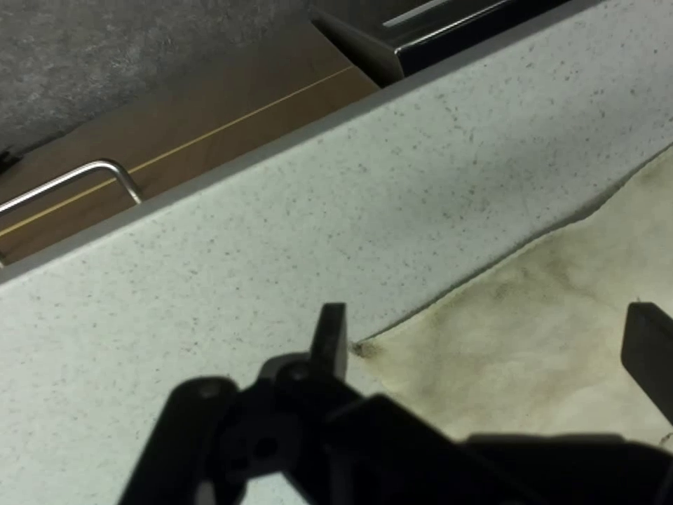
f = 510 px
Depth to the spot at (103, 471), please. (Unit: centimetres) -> Approximately 31 centimetres.
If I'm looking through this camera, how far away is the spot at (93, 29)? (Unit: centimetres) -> About 104 centimetres.
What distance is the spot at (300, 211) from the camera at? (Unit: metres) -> The depth is 0.25 metres.
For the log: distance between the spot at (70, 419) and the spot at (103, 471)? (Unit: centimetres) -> My estimate is 4 centimetres.
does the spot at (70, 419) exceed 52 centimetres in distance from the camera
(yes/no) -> No
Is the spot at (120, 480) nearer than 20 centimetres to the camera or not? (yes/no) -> No
